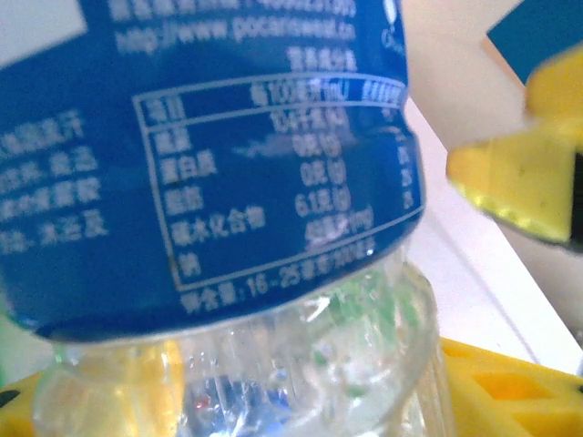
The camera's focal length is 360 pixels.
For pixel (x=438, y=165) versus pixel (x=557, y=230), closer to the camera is pixel (x=557, y=230).
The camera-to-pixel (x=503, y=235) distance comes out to 56.6 centimeters.
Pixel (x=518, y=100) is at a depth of 56.1 centimeters.
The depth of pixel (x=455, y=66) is 61.3 centimeters.
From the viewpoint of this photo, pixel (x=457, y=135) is 63.9 centimeters away.
